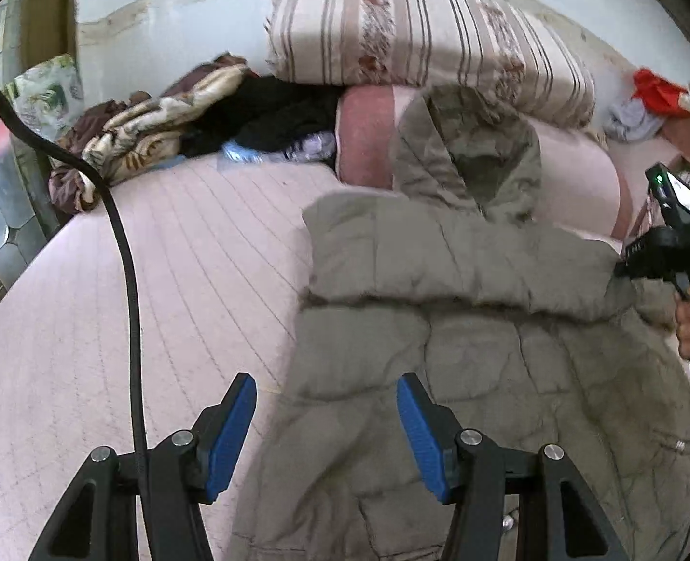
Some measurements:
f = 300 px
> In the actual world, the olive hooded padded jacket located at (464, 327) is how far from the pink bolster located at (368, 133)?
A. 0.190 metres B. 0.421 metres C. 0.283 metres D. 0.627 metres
B
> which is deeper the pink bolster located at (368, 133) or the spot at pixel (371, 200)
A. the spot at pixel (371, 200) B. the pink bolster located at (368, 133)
B
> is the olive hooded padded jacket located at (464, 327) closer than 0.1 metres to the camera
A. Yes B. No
B
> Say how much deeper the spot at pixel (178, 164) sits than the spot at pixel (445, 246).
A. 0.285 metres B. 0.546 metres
A
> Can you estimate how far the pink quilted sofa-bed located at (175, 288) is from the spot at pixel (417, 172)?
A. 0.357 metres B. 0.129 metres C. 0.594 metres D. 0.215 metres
A
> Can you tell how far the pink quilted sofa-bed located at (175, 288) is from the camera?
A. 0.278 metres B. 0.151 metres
A
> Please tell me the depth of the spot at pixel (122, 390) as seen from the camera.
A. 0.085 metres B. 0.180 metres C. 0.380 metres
B
